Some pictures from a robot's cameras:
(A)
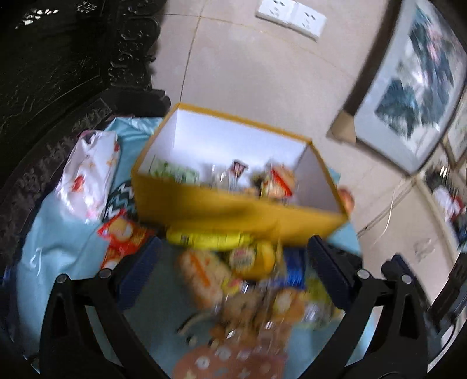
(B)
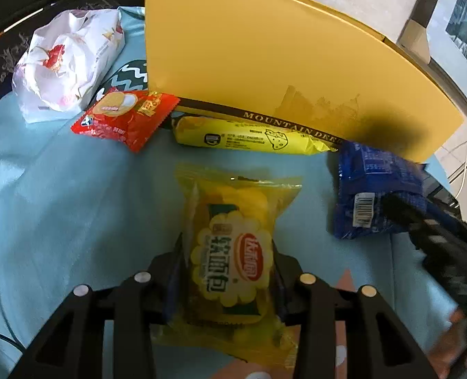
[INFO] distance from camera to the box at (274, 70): 13.4 centimetres
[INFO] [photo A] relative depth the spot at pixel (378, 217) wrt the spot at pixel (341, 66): 53.8 centimetres
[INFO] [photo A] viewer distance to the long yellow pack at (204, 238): 23.9 centimetres
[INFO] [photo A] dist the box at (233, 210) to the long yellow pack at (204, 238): 6.4 centimetres
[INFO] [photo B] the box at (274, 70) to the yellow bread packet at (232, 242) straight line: 12.2 centimetres
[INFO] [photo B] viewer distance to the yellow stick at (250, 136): 15.4 centimetres
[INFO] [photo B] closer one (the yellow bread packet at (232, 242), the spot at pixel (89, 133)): the yellow bread packet at (232, 242)
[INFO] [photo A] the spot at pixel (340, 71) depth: 36.3 centimetres
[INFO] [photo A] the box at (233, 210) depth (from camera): 21.5 centimetres
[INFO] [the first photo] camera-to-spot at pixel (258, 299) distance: 19.5 centimetres
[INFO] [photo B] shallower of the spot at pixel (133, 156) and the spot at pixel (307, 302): the spot at pixel (307, 302)
